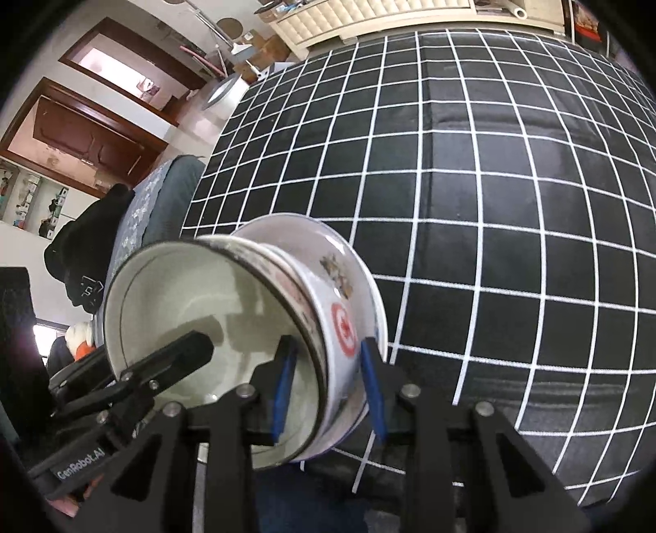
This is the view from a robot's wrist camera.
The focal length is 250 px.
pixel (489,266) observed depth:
0.14 metres
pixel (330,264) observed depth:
0.16 metres
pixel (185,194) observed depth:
0.55 metres
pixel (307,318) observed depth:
0.09 metres
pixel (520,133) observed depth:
0.14 metres
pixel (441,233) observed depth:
0.16 metres
